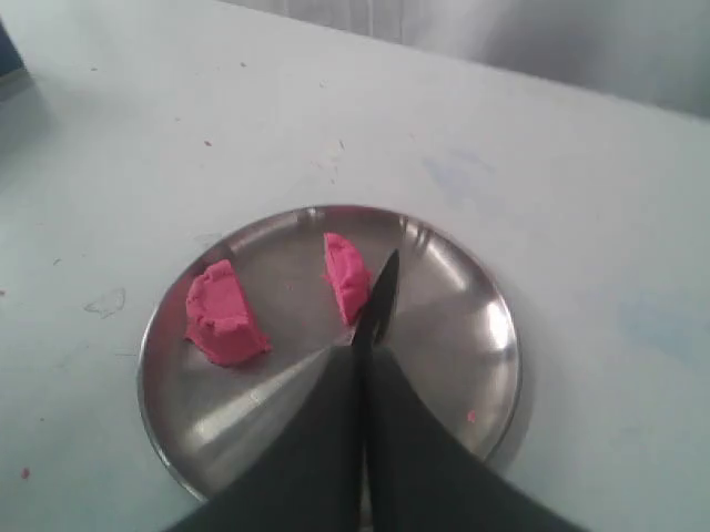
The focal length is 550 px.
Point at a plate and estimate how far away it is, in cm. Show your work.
Pixel: (211, 416)
Edge pixels: (138, 370), (511, 316)
Size in the image = sqrt((511 - 138)**2 + (370 - 316)**2) = 377 px
Real size ~ 26.1 cm
Depth = focal length * real size / size in the image = 550 * 26.1 / 377 = 38.1 cm
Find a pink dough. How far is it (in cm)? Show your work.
Pixel: (223, 327)
Edge pixels: (186, 333), (247, 303)
Size in the image = sqrt((247 - 186)**2 + (333 - 303)**2) = 68 px
Real size ~ 4.7 cm
Depth = focal length * real size / size in the image = 550 * 4.7 / 68 = 38.0 cm
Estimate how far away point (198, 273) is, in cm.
42.8
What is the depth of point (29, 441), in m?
0.352
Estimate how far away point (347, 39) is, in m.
0.718
